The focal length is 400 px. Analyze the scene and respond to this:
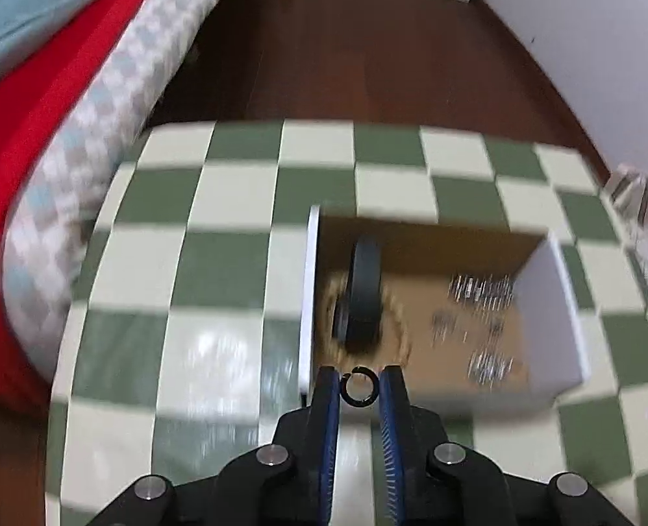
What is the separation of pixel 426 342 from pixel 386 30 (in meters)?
1.58

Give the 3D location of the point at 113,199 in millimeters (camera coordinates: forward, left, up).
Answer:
(342, 203, 61)

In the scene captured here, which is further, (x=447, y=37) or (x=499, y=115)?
(x=447, y=37)

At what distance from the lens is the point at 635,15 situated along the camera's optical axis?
2.347 ft

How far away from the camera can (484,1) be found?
5.517ft

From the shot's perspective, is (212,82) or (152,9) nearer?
(152,9)

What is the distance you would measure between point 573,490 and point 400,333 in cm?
23.0

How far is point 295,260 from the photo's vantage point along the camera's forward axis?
31.6cm

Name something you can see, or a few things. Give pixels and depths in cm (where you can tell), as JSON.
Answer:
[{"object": "black ring", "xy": [358, 389]}, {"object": "box", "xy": [553, 288], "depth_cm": 24.9}]

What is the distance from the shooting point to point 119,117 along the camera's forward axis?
0.42 metres

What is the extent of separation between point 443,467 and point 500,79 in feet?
5.28

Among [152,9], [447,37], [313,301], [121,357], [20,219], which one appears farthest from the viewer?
[447,37]

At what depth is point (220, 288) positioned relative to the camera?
0.982 feet

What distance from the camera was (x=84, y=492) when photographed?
206mm

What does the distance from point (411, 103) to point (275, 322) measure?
1076mm

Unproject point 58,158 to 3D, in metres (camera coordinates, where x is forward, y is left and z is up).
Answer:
(0.345, 0.285, 0.111)

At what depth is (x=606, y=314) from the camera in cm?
30.2

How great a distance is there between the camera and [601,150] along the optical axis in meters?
1.00
